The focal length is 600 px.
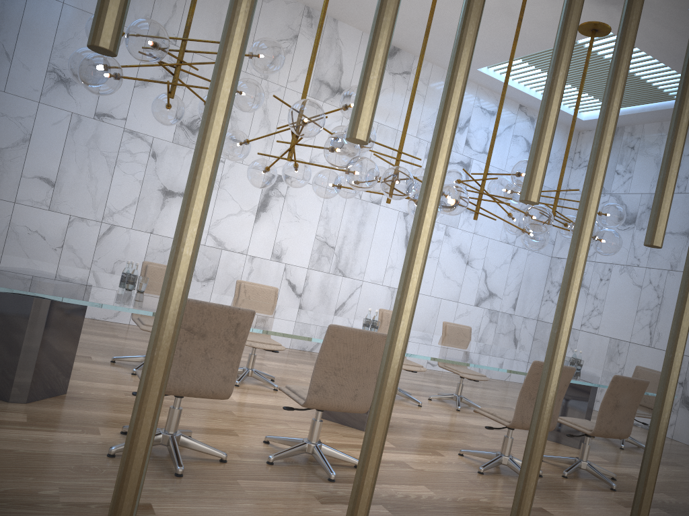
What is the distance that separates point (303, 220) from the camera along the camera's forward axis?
8.99 meters

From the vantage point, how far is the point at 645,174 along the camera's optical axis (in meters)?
10.1

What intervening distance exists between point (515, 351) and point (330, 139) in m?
4.26

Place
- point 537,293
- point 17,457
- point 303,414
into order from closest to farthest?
point 17,457 < point 303,414 < point 537,293

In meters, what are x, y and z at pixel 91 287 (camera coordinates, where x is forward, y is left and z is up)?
(4.15, 1.76, -0.20)

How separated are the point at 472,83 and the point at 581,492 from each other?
7280mm

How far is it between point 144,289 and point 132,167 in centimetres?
376

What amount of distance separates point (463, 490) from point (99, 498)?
251cm

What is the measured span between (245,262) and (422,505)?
213 inches

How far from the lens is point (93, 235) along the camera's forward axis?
25.0ft

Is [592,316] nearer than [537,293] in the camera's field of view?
Yes

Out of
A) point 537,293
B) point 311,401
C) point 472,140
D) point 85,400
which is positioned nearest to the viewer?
point 311,401

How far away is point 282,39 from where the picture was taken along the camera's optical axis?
28.2 feet

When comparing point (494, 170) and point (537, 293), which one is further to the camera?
point (537, 293)

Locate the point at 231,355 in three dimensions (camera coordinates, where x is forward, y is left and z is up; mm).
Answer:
(3554, 675, -583)

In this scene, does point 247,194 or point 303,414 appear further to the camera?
point 247,194

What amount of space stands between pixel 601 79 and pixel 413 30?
304cm

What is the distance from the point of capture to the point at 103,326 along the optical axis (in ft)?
24.1

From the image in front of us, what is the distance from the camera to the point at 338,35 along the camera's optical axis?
8990mm

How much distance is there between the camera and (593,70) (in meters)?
8.90

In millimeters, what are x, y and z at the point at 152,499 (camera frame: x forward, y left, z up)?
(3004, 967, -1218)

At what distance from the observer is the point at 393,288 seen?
987 centimetres

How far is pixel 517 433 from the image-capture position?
22.0ft
